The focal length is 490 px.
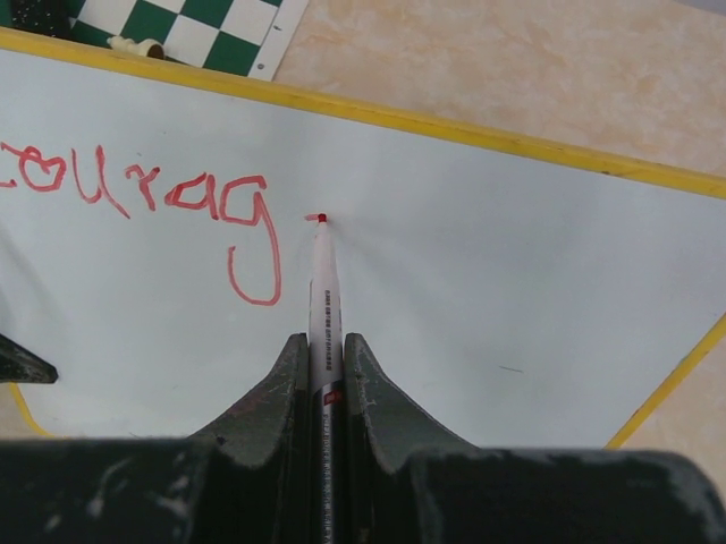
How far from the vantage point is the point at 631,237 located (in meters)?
0.18

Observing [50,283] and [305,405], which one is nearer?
[305,405]

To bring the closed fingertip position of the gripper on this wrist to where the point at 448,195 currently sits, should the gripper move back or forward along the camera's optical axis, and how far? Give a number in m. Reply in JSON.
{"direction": "forward", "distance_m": 0.030}

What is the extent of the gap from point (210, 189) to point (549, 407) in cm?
18.7

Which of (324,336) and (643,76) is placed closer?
(324,336)

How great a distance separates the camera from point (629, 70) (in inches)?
16.29

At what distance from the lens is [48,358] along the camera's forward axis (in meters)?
0.27

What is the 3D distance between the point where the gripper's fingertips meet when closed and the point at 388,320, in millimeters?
74

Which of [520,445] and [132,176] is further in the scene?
[520,445]

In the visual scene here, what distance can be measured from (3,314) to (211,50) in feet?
0.85

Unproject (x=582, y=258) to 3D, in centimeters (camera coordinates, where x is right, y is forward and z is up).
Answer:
(8.3, 18.8, 0.5)

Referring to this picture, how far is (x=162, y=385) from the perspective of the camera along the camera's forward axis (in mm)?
275

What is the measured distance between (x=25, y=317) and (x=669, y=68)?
1.658 feet

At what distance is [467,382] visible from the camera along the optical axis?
23.8 centimetres

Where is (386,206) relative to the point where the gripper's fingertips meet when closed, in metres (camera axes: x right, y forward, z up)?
(0.018, 0.036, 0.046)

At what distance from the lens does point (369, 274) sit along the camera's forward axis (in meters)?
0.20

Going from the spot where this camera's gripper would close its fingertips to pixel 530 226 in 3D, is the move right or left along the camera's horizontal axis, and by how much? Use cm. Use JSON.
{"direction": "right", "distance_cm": 7.1}

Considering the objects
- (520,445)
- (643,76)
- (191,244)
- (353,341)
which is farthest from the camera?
(643,76)

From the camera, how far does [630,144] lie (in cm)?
40.5

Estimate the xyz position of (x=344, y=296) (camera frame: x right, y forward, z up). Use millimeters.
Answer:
(-8, 214, -11)

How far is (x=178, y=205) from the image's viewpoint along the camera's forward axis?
7.70 inches

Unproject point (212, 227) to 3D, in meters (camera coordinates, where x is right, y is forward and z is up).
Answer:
(-0.062, 0.200, 0.018)

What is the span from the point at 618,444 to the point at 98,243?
0.27 metres

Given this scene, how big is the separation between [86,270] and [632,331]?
24.4 centimetres

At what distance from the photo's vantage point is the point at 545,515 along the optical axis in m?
0.03

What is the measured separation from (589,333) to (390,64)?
0.941ft

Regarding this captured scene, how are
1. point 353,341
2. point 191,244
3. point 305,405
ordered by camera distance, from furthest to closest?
point 191,244, point 353,341, point 305,405
